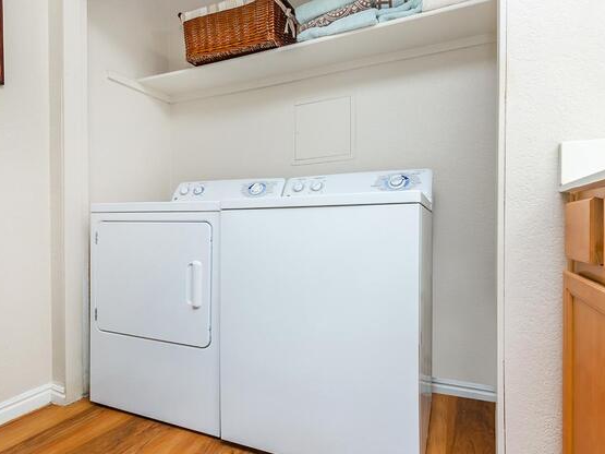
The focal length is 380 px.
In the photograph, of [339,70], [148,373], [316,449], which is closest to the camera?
[316,449]

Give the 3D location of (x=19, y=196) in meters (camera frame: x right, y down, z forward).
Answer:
(-1.23, -0.13, 1.58)

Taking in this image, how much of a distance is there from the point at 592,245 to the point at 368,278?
57cm

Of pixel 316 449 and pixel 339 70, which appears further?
pixel 339 70

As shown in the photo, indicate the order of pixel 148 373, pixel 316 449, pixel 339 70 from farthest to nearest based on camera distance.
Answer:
pixel 339 70 → pixel 148 373 → pixel 316 449

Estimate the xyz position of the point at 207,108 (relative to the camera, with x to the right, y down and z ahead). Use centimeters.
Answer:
(-58, -73, 229)

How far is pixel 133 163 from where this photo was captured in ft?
6.91

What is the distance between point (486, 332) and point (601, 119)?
103 centimetres

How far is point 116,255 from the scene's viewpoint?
1.64 meters

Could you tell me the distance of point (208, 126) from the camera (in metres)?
2.29

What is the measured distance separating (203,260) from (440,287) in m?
1.10

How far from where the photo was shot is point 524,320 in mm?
1052

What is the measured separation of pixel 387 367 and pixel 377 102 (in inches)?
50.6

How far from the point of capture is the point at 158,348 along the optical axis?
60.9 inches

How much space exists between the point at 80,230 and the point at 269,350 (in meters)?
1.09

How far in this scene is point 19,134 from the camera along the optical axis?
158 cm

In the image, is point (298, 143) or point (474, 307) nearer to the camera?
point (474, 307)

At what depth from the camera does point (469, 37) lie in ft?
5.60

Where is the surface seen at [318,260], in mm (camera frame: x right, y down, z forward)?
(54, 111, 1255)

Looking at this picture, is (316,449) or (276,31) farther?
(276,31)

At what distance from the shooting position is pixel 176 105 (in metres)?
2.38

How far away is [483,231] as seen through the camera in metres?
1.71

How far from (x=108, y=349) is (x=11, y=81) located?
123cm
